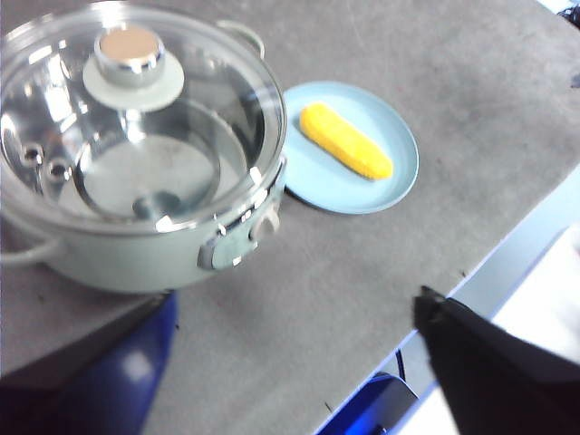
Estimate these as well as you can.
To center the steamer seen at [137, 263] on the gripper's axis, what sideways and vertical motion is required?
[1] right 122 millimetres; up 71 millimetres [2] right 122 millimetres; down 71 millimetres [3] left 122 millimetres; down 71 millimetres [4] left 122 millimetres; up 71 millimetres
[3] left 122 millimetres; down 71 millimetres
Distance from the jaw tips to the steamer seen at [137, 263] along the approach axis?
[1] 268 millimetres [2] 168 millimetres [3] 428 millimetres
[2] 168 millimetres
